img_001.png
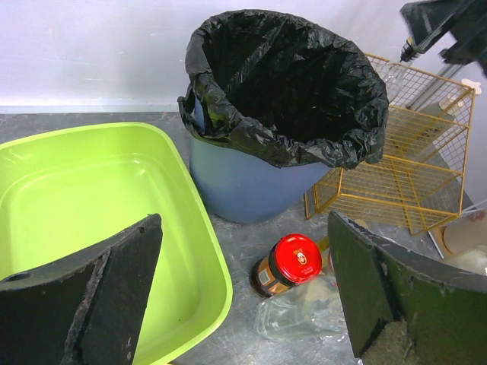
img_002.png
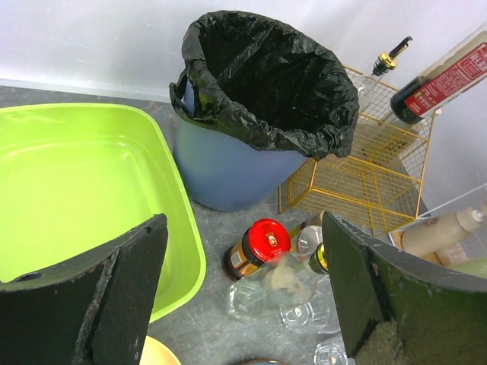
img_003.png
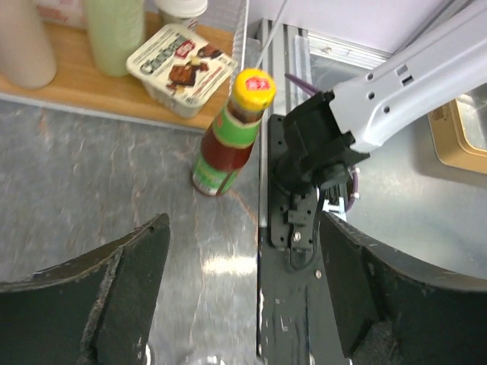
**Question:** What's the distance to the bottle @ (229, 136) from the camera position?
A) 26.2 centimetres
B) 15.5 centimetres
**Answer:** A) 26.2 centimetres

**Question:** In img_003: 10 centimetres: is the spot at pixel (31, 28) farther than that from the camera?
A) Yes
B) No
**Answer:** A) Yes

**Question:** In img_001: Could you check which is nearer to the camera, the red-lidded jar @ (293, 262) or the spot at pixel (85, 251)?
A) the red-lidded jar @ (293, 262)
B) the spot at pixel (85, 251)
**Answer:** B) the spot at pixel (85, 251)

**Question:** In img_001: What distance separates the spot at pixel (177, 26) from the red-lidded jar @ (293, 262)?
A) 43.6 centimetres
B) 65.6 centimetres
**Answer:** A) 43.6 centimetres

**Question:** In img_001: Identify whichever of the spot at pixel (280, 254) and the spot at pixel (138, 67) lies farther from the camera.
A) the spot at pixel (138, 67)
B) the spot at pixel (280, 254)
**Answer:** A) the spot at pixel (138, 67)

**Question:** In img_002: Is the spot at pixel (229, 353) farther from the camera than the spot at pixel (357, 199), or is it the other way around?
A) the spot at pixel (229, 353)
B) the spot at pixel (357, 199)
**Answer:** B) the spot at pixel (357, 199)

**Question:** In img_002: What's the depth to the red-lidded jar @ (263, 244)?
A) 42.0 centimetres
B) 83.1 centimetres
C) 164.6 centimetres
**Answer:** A) 42.0 centimetres

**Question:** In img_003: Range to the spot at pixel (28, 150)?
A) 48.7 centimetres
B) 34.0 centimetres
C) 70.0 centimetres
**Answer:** B) 34.0 centimetres

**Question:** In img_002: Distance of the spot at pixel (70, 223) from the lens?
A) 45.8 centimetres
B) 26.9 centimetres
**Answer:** A) 45.8 centimetres

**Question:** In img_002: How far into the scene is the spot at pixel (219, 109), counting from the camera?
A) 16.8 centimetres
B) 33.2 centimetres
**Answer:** B) 33.2 centimetres

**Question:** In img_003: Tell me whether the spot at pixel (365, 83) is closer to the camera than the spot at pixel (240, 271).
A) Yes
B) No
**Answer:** A) Yes

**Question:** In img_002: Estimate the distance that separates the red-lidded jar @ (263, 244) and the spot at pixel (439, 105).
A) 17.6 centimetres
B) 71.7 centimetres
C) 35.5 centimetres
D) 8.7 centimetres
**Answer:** C) 35.5 centimetres

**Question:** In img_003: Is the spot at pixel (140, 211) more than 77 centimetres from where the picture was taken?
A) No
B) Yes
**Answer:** A) No

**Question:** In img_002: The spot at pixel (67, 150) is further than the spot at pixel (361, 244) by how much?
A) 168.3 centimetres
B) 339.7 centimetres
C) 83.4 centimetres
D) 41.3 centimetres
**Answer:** D) 41.3 centimetres

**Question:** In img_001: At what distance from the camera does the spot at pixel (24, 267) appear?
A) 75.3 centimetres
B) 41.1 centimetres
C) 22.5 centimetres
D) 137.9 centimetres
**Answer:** B) 41.1 centimetres

